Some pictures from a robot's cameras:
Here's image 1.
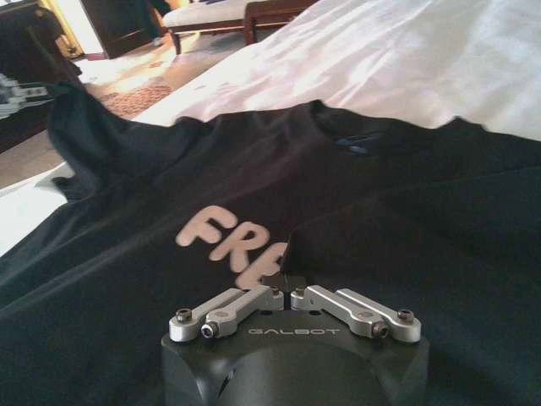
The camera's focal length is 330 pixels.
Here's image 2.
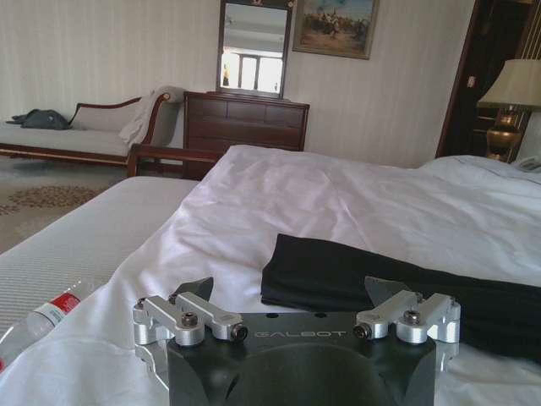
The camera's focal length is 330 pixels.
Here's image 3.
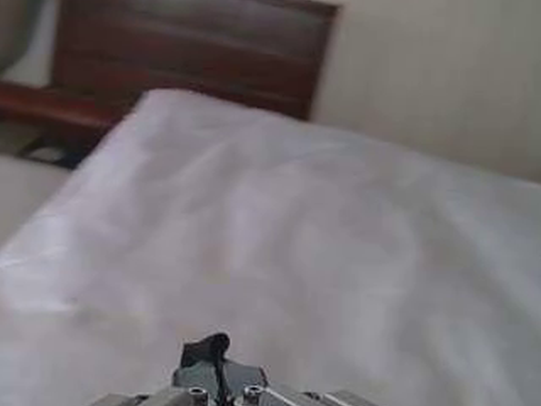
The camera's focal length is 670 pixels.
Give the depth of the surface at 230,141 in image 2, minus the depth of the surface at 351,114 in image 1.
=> 280.8 cm.
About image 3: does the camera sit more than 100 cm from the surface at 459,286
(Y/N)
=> N.
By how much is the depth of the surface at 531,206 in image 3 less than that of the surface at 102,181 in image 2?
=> 189.0 cm.
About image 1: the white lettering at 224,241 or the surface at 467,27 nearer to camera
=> The white lettering at 224,241.
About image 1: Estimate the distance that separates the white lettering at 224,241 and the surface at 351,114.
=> Around 20.6 cm.
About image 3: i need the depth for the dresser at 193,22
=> Around 278.4 cm.
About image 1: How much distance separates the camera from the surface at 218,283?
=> Around 25.2 cm.
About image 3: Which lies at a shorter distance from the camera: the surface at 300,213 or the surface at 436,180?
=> The surface at 300,213.
